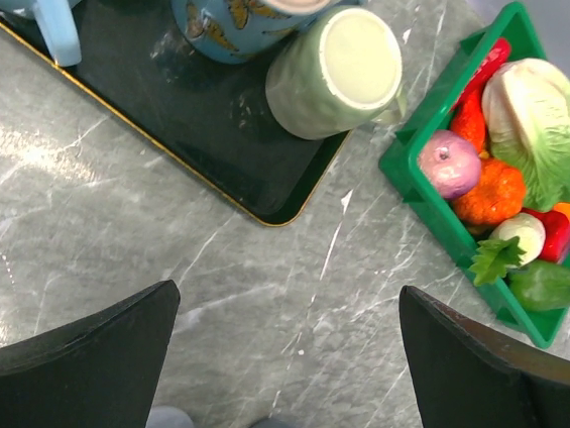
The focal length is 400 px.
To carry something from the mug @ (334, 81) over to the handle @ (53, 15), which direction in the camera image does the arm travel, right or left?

left

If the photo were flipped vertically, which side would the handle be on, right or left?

left

